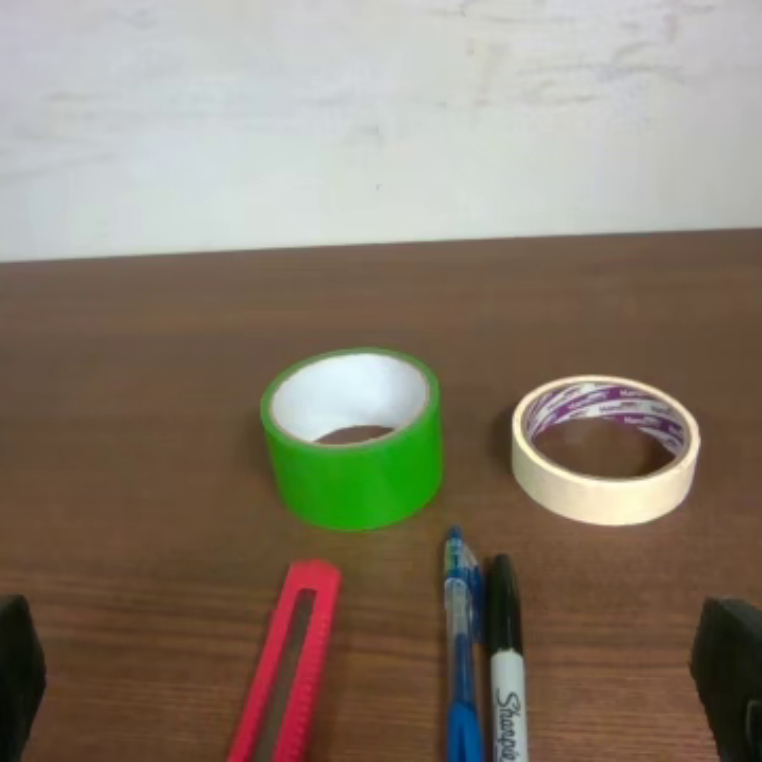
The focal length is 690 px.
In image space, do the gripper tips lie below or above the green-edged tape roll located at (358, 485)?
Below.
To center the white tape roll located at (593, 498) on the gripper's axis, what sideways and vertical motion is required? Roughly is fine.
Right 10 centimetres; down 11 centimetres.
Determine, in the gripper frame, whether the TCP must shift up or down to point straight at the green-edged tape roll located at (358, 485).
Down.
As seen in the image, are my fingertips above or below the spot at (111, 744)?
Above.
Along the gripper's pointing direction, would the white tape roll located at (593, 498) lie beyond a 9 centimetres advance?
Yes.
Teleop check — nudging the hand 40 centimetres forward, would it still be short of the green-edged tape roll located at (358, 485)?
No.
